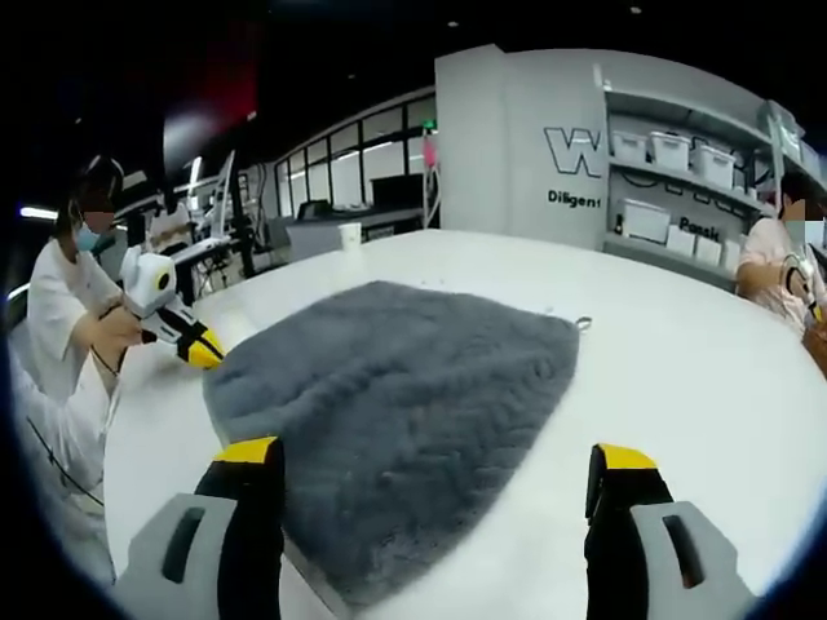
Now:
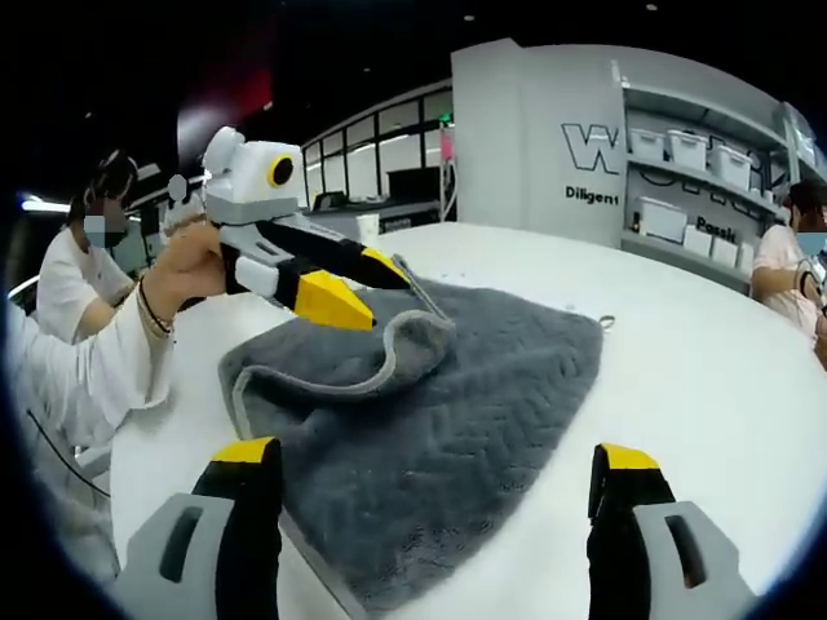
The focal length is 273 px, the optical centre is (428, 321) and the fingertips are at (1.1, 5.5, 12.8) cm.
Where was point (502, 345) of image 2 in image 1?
[477, 349]
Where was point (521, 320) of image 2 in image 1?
[497, 324]
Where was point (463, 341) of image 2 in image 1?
[439, 346]
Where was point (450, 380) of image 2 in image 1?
[426, 384]
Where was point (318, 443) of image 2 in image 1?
[298, 445]
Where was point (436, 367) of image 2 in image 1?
[412, 371]
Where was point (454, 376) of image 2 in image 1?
[430, 380]
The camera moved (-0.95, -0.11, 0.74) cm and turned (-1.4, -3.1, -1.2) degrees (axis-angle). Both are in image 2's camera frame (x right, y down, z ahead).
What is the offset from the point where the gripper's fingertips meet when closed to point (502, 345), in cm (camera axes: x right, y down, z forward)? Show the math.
Match in image 1: (477, 349)
Lens distortion: too large to triangulate
Estimated depth ≈ 26.4 cm
Right of the camera ≈ 7.3 cm
Down from the camera ≈ 2.4 cm
Offset = (right, down, depth) - fingertips = (7.3, 2.4, 26.4) - (1.1, 5.5, 12.8) = (6.2, -3.1, 13.6) cm
Between the fingers? no
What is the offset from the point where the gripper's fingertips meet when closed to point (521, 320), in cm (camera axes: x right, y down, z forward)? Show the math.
Match in image 1: (497, 324)
Lens distortion: small
Without the rotation = (497, 324) rotated by (1.4, 3.1, 1.2) degrees = (513, 319)
Disparity in x = 513 - 521 = -8 px, too small to triangulate
Estimated depth ≈ 29.2 cm
Right of the camera ≈ 10.3 cm
Down from the camera ≈ 0.0 cm
Offset = (right, down, depth) - fingertips = (10.3, 0.0, 29.2) - (1.1, 5.5, 12.8) = (9.2, -5.5, 16.4) cm
Between the fingers? no
